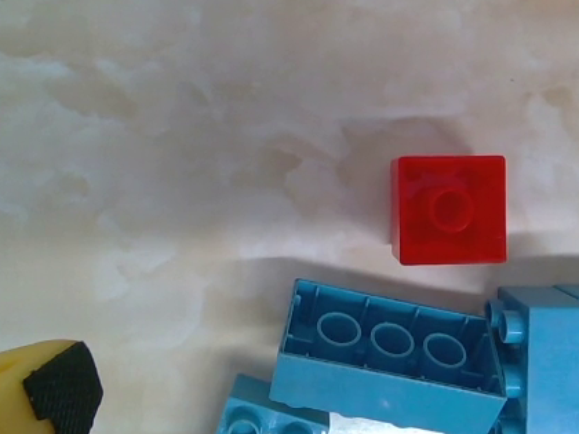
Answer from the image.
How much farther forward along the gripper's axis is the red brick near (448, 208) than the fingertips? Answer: Approx. 7.1 cm.
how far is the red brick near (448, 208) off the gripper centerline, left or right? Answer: Looks like 2.6 cm to the right.
